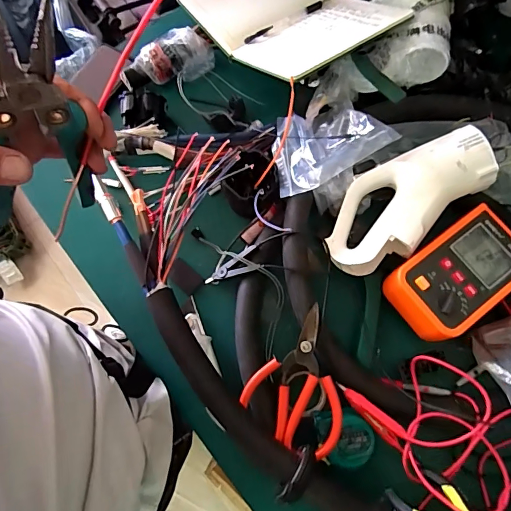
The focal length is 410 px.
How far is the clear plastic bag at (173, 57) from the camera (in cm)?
62.3
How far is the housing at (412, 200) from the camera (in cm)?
51.2
